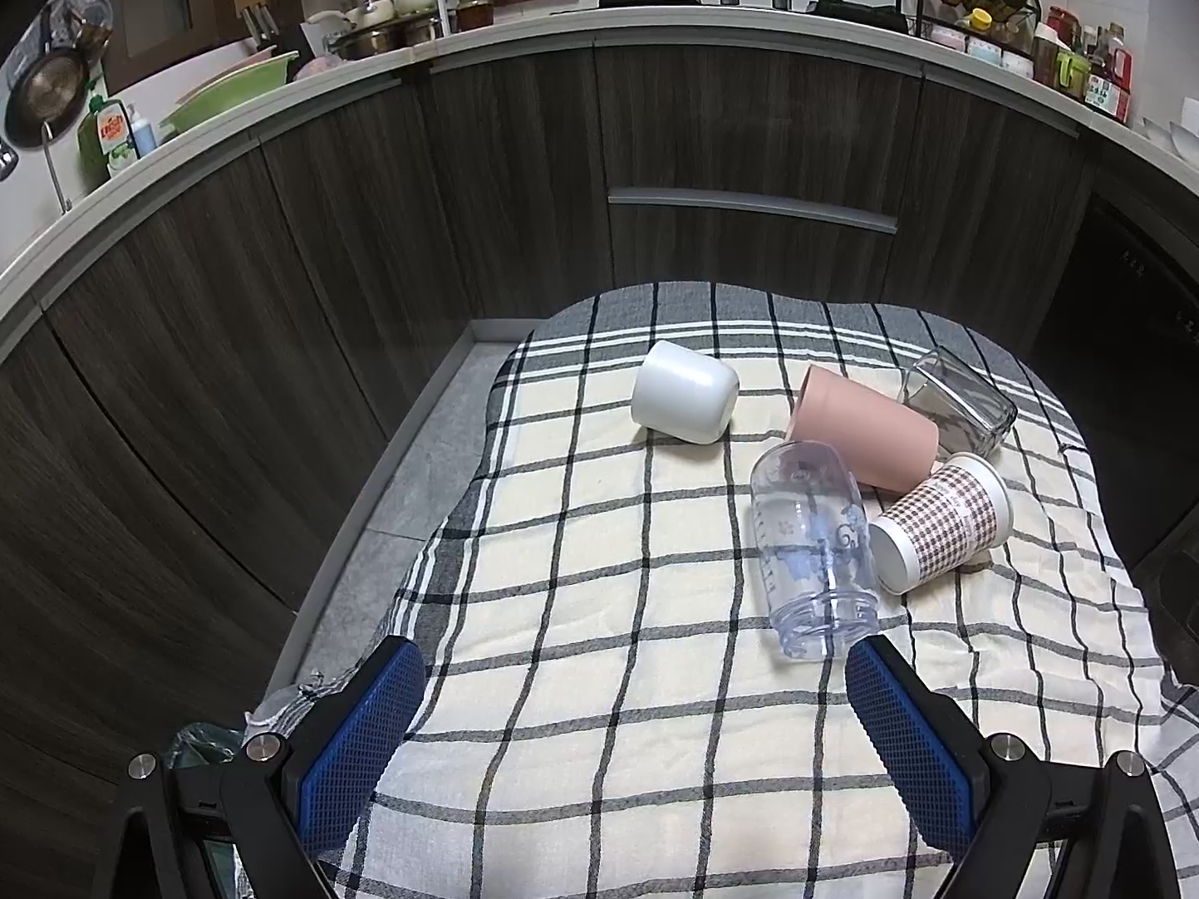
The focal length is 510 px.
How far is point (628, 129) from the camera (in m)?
0.79
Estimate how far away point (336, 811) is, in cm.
6.1
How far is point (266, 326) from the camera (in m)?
0.58
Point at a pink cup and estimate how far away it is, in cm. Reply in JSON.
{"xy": [882, 439], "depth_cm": 31.7}
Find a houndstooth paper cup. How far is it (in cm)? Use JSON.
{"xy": [956, 513], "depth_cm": 27.2}
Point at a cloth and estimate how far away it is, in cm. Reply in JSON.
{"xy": [620, 806], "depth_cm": 23.5}
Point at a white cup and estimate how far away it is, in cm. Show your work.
Location: (684, 394)
Endpoints: (637, 377), (732, 410)
Span in pixels = √((732 − 637)² + (410 − 377)²) = 101 px
Physical span ≈ 7.1 cm
Depth = focal length × physical span / span in pixels = 510 × 7.1 / 101 = 35.9 cm
